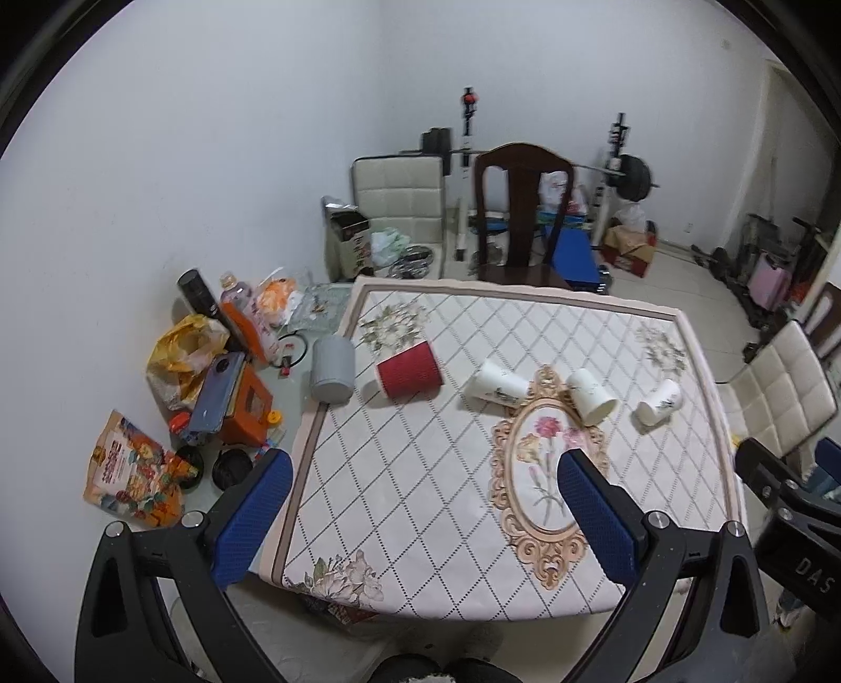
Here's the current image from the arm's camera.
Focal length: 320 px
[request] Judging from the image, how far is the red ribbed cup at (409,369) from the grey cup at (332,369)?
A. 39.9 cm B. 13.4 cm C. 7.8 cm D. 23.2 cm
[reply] B
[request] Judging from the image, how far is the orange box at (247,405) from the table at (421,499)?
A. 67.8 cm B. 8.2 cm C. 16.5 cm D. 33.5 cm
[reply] D
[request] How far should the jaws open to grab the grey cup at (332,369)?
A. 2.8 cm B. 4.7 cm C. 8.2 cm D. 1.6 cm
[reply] C
